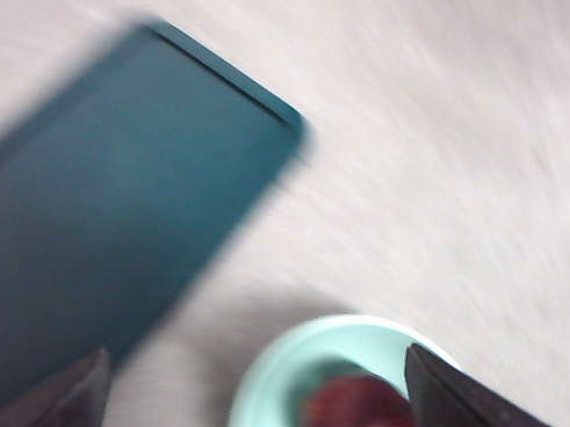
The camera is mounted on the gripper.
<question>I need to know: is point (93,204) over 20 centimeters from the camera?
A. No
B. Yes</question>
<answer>B</answer>
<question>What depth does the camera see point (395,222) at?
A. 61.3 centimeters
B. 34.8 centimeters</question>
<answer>B</answer>
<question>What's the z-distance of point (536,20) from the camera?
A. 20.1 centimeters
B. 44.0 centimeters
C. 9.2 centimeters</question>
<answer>B</answer>
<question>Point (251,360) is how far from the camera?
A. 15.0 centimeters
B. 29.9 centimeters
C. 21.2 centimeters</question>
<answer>B</answer>
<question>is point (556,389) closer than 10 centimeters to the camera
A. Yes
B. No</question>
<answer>B</answer>
